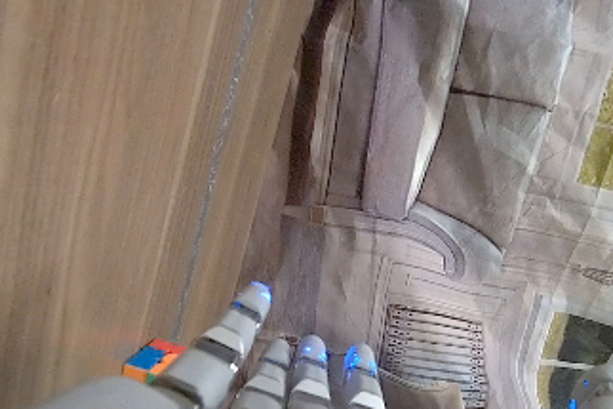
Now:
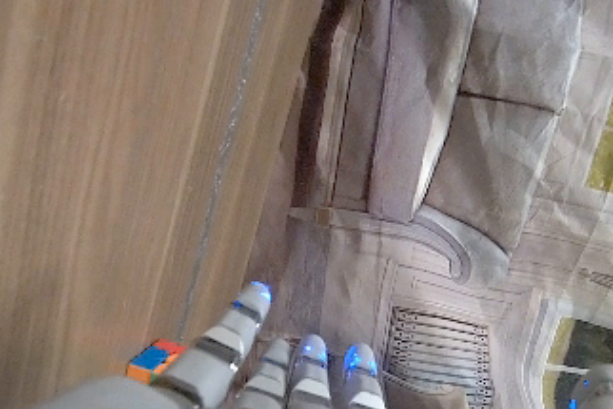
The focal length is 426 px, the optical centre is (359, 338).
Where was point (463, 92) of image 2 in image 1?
[455, 89]
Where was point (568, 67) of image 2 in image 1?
[559, 63]
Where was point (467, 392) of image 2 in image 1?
[462, 388]
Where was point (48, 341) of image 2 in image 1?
[44, 342]
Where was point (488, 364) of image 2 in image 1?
[483, 360]
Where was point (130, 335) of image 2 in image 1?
[126, 335]
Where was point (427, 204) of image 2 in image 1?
[421, 201]
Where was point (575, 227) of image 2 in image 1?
[568, 223]
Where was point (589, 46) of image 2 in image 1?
[580, 43]
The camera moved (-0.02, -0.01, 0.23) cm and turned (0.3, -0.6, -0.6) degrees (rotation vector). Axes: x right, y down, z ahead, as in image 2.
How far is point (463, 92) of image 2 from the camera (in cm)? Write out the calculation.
In image 1: (455, 89)
Lens distortion: small, but non-square pixels can throw off triangulation
Depth by eye ≈ 60.1 cm
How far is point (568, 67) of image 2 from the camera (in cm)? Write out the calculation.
In image 1: (559, 63)
Lens distortion: small, but non-square pixels can throw off triangulation
Depth by eye ≈ 57.2 cm
